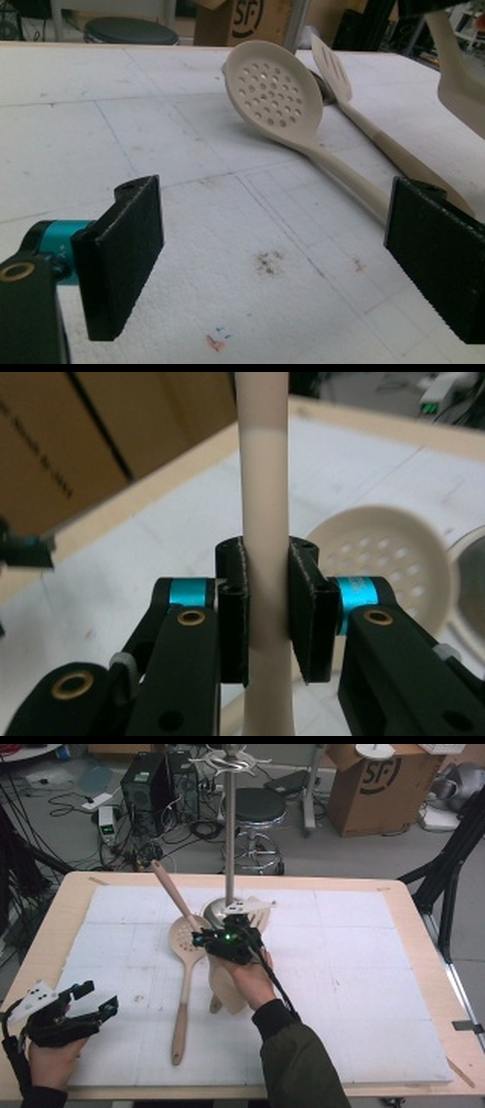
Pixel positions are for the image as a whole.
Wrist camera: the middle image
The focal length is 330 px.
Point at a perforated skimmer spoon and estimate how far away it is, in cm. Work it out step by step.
Pixel: (378, 550)
Endpoints: (328, 521), (451, 590)
Apparent size = √((451 - 328)² + (590 - 521)²) = 141 px
True size ≈ 8.4 cm
Depth = focal length × true size / apparent size = 330 × 8.4 / 141 = 19.7 cm
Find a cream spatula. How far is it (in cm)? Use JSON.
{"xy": [262, 463], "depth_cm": 8.6}
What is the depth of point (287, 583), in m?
0.091
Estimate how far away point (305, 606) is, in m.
0.077
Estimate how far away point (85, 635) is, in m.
0.284
